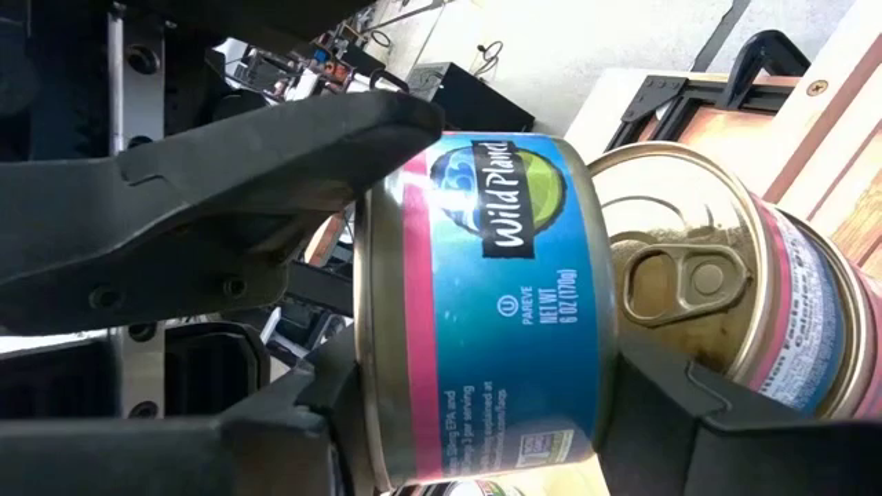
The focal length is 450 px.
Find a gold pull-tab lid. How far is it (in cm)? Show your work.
Position in the image: (711, 273)
Endpoints: (686, 244), (686, 318)
Size in the image = 318 - 244 = 74 px
Actual size ~ 1.7 cm
Depth = focal length * actual size / size in the image = 450 * 1.7 / 74 = 10.3 cm
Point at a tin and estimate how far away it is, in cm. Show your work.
Position in the image: (485, 303)
Endpoints: (355, 320), (612, 286)
Size in the image = sqrt((612 - 355)**2 + (320 - 286)**2) = 259 px
Actual size ~ 4.4 cm
Depth = focal length * actual size / size in the image = 450 * 4.4 / 259 = 7.6 cm
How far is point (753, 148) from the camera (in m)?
0.40
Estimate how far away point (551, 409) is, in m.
0.08
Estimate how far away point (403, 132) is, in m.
0.07
